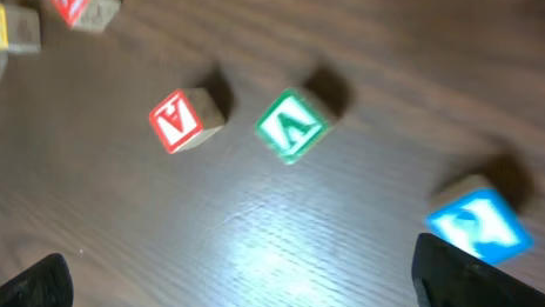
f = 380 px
the point at column 140, row 1 depth value: 9.9 inches
farther from camera (the point at column 31, row 68 vs the point at column 372, row 0): the point at column 31, row 68
Euclidean the point at column 91, row 24–the point at column 368, row 49: 7.3 inches
the point at column 253, row 109 depth estimate: 9.3 inches
Euclidean the point at column 140, row 1–the point at column 27, row 92: 5.5 inches
direct distance the point at column 31, row 68–the point at column 372, row 0: 10.7 inches
distance camera to the point at column 91, row 24: 9.9 inches
